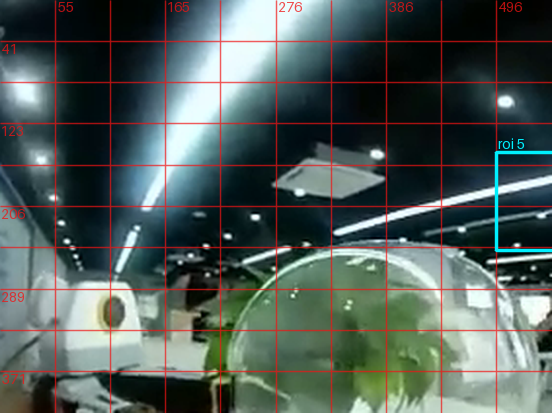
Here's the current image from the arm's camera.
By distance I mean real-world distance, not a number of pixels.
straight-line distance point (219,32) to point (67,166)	8.7 ft.
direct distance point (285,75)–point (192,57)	2.3 ft.
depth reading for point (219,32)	8.6 ft.
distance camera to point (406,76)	9.4 ft.
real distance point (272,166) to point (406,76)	6.2 ft.
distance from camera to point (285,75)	10.0 ft.
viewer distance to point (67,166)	14.1 ft.
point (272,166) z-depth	14.4 ft.
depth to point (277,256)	18.6 ft.
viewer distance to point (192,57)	9.3 ft.
